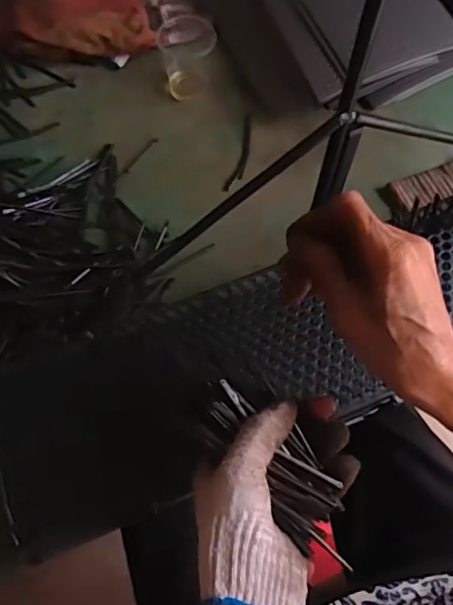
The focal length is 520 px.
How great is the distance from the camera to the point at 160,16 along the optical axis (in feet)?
2.237

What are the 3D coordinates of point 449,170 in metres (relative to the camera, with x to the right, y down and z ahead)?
(0.255, -0.151, 0.604)

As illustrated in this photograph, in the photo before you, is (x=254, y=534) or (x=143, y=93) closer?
(x=254, y=534)

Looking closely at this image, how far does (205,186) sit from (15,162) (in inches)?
8.77

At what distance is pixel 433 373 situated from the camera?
0.290 metres

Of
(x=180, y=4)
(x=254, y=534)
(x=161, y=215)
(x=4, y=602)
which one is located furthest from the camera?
(x=4, y=602)

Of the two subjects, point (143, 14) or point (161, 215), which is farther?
point (143, 14)

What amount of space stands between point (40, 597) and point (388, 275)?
2.932 feet

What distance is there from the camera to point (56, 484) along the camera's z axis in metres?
0.465

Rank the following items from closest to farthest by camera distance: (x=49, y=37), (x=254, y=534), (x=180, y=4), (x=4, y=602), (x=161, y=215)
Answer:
1. (x=254, y=534)
2. (x=161, y=215)
3. (x=49, y=37)
4. (x=180, y=4)
5. (x=4, y=602)

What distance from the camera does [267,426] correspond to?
0.316 metres

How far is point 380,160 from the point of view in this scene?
0.595 meters

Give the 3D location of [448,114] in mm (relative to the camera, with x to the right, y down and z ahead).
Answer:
(271, -229, 646)

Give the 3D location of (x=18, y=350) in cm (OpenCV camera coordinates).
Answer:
(-19.5, 4.5, 47.7)

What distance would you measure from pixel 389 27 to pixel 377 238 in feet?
1.501

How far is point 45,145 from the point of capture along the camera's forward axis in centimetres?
61.1

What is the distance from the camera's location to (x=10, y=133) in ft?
2.031

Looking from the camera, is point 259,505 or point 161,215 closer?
point 259,505

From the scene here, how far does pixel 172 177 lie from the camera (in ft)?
1.970

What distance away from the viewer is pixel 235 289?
44.3cm

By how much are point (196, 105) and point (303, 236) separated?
0.386 metres

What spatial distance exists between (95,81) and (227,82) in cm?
16.6

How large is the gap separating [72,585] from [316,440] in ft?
2.534
